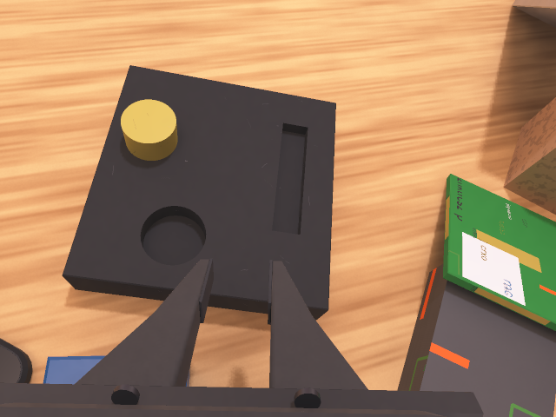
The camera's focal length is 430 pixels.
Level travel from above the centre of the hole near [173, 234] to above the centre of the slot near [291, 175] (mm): 61
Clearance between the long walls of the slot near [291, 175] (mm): 13
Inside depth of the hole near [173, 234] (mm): 10
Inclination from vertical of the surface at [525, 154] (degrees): 0
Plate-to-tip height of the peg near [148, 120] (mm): 14
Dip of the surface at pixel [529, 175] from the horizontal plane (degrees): 90
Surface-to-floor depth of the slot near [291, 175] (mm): 6
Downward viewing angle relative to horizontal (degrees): 63
